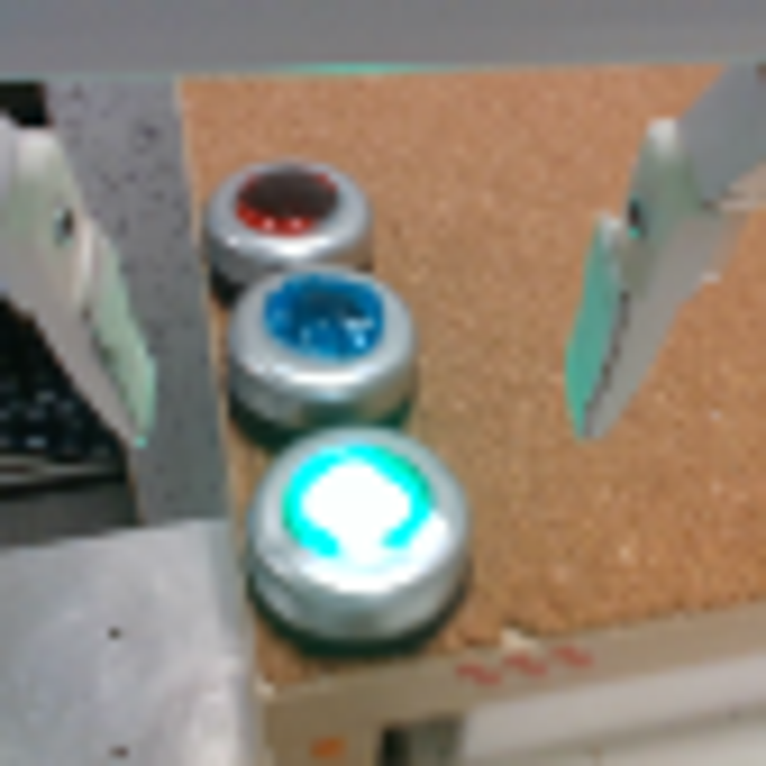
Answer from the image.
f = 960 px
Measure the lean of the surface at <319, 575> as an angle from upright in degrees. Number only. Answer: 65
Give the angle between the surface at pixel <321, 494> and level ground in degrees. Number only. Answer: 7
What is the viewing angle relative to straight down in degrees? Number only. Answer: 44
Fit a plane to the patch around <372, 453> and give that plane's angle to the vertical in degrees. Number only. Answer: 75
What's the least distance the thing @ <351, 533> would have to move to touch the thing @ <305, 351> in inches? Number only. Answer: 0.6
